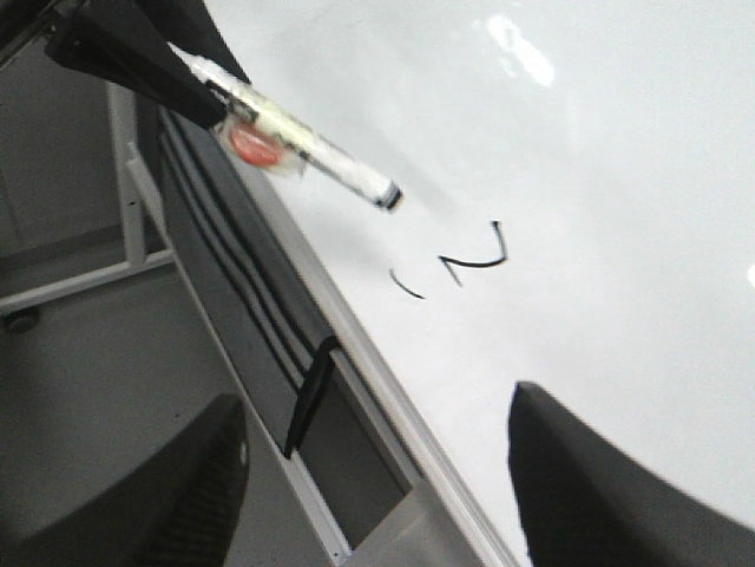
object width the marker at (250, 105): 1.3 cm
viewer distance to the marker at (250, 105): 23.9 cm
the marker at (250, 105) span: 10.8 cm
